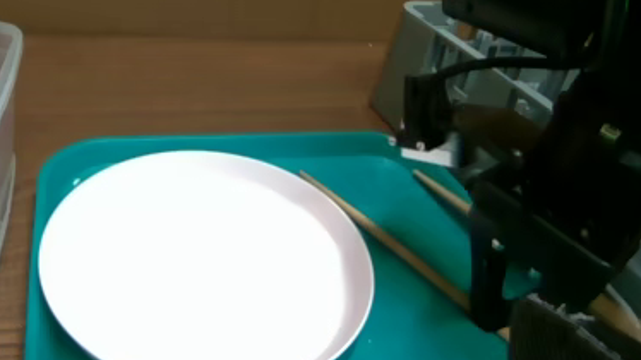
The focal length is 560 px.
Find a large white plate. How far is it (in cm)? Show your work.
Location: (208, 275)
Edge pixels: (40, 276), (372, 276)
Apparent size = 372 − 40 = 332 px
Real size ≈ 18.4 cm
Depth = focal length × real size ÷ apparent size = 560 × 18.4 ÷ 332 = 31.0 cm
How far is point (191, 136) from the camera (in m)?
0.42
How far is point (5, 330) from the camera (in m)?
0.28
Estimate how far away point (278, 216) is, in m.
0.37
